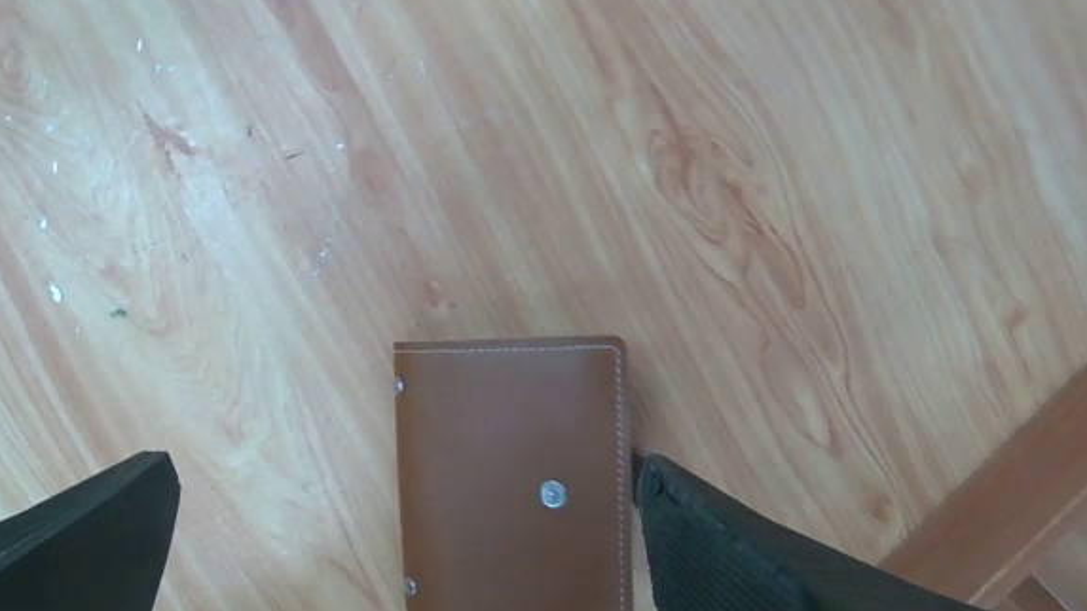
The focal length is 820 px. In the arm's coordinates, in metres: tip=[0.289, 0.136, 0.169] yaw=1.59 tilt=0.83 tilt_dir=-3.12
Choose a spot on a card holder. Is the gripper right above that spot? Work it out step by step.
Card holder: pixel (507, 405)
Spot straight below the gripper: (413, 410)
Gap right in the picture ≈ 0.032 m
Gap up in the picture ≈ 0.002 m
Picture right, in the arm's axes = (cos(yaw), sin(yaw)) = (cos(1.59), sin(1.59)) = (-0.019, 1.000)
Picture up, in the arm's axes = (-sin(yaw), cos(yaw)) = (-1.000, -0.019)
Move = gap right · picture right + gap up · picture up = 0.032 · (-0.019, 1.000) + 0.002 · (-1.000, -0.019) = (-0.003, 0.032) m
Goal = tip + move = (0.289, 0.136) + (-0.003, 0.032) = (0.286, 0.168) m
Distance to move = √((-0.003)² + 0.032²) = 0.032 m
Lined up (within 0.02 m)? 0.032 ≥ 0.02, so no
